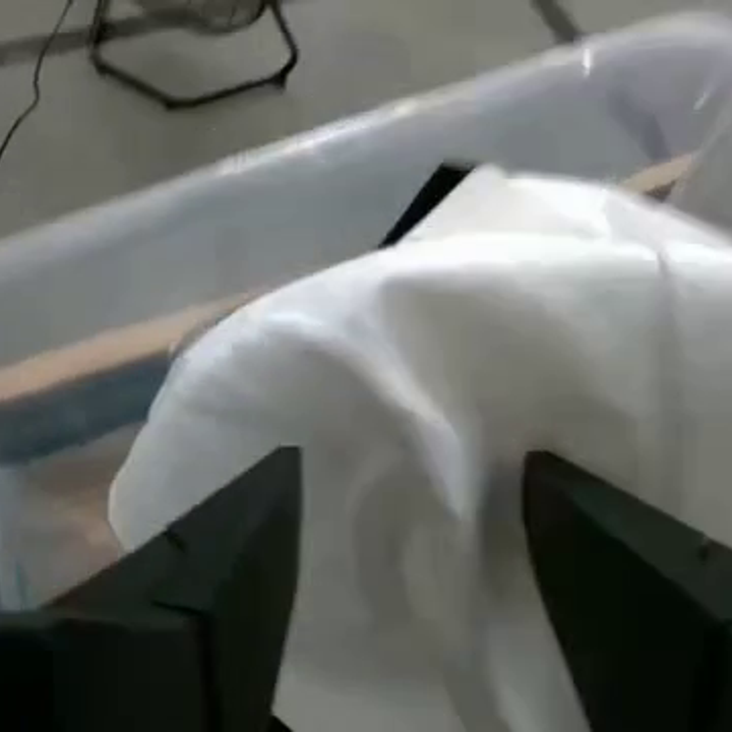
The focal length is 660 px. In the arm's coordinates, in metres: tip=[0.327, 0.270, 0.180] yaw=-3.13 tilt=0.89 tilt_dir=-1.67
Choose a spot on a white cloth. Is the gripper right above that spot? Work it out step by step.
White cloth: pixel (588, 367)
Spot straight below the gripper: (410, 486)
Error right in the image ~ 0.022 m
Error up in the image ~ 0.010 m
Image right, in the arm's axes = (cos(yaw), sin(yaw)) = (cos(-3.13), sin(-3.13)) = (-1.000, -0.012)
Image up, in the arm's axes = (-sin(yaw), cos(yaw)) = (0.012, -1.000)
Move = error right * image right + error up * image up = 0.022 * (-1.000, -0.012) + 0.010 * (0.012, -1.000) = (-0.022, -0.010) m
Goal = tip + move = (0.327, 0.270) + (-0.022, -0.010) = (0.305, 0.260) m
Distance to move = sqrt((-0.022)**2 + (-0.010)**2) = 0.024 m
Lined up (within 0.02 m)? 0.024 >= 0.02, so no
